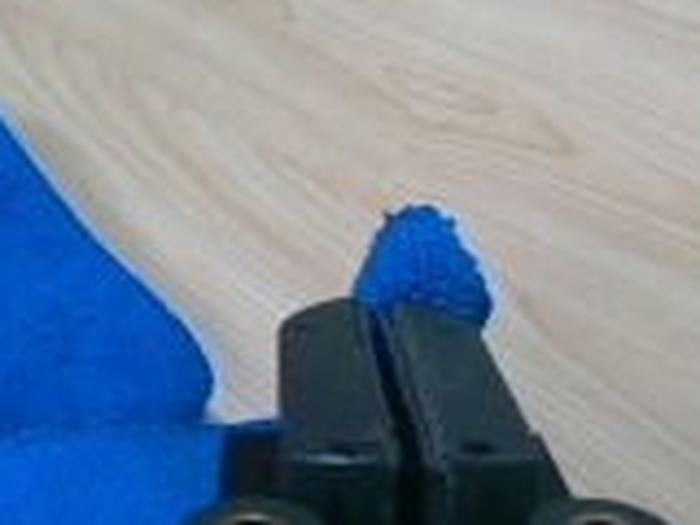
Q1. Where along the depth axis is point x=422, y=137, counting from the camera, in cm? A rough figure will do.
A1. roughly 26 cm

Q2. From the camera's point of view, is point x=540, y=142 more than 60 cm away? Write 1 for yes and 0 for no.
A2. 0

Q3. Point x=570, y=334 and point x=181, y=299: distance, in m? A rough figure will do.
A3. roughly 0.09 m

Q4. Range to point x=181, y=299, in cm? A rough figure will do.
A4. roughly 23 cm

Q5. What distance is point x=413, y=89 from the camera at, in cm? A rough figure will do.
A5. roughly 28 cm

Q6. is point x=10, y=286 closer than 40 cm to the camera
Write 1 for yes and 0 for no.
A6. 1

